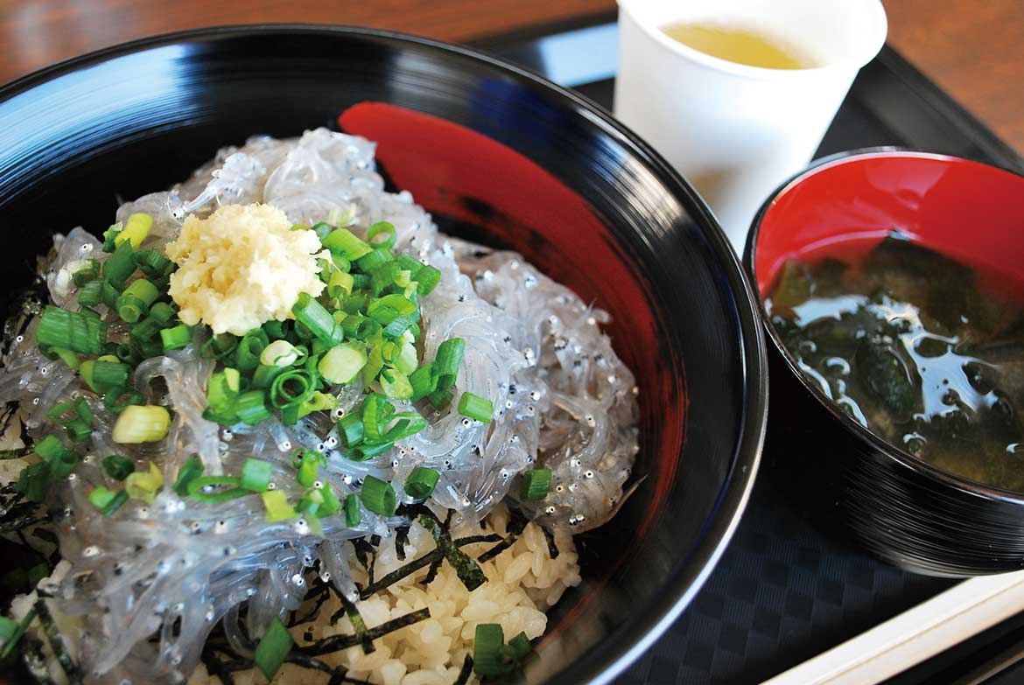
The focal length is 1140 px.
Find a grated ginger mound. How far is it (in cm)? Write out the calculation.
Position in the image: (241, 268)
Opposite edges: (171, 282), (320, 255)
Size in pixels = sqrt((320 - 171)^2 + (282 - 255)^2) = 151 px
Actual size: about 3.0 cm
Distance from the camera = focal length * actual size / size in pixels = 1140 * 3.0 / 151 = 22.6 cm
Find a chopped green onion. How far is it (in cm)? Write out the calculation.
Position in the image: (71, 331)
Opposite edges: (39, 323), (104, 339)
Size in pixels = sqrt((104 - 39)^2 + (339 - 323)^2) = 67 px
Actual size: about 1.4 cm
Distance from the camera = focal length * actual size / size in pixels = 1140 * 1.4 / 67 = 23.8 cm
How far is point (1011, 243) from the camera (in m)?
0.30
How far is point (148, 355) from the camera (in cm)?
23.5
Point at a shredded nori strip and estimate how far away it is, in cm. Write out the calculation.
Position in the image: (371, 632)
Opposite edges: (303, 653), (429, 613)
Size in pixels = sqrt((429 - 303)^2 + (653 - 613)^2) = 132 px
Actual size: about 2.7 cm
Distance from the camera = focal length * actual size / size in pixels = 1140 * 2.7 / 132 = 23.3 cm
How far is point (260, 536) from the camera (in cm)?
22.5
